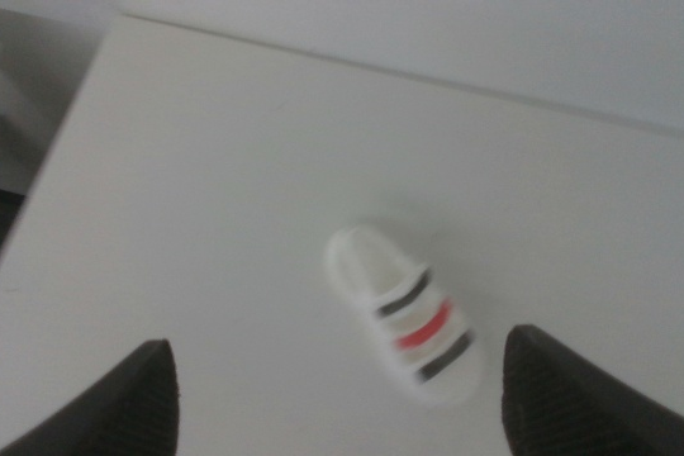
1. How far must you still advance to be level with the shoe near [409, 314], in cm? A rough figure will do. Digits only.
19
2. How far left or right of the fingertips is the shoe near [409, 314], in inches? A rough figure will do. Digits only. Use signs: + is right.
+2
